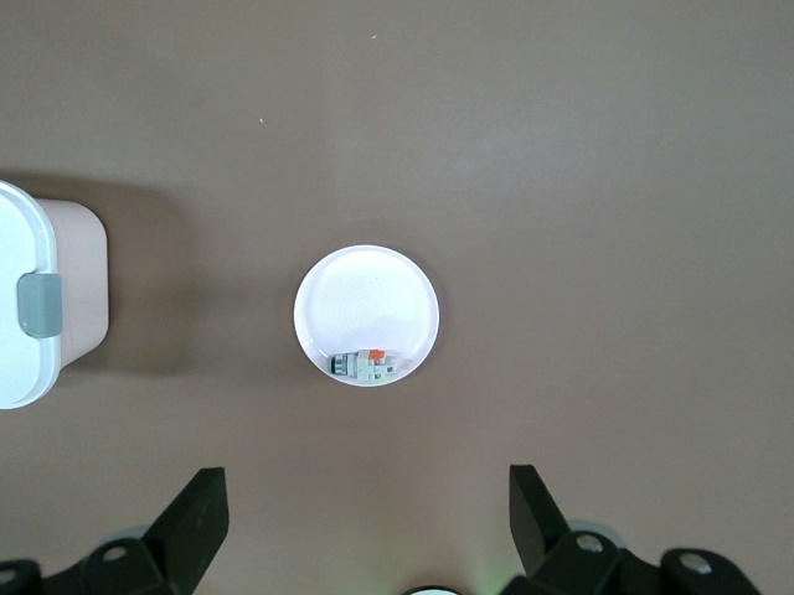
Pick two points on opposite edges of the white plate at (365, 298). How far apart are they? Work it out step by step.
Actual size ~ 18.3 cm
Edges: (294, 316), (438, 316)
Size in the image = 438 - 294 = 144 px
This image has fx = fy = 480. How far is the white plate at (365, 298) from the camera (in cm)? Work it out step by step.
Distance = focal length * actual size / size in the image = 480 * 18.3 / 144 = 61.0 cm
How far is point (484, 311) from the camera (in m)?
0.62
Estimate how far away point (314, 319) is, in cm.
62.0
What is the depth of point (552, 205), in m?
0.59
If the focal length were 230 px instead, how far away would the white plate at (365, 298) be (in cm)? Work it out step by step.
Distance = focal length * actual size / size in the image = 230 * 18.3 / 144 = 29.2 cm
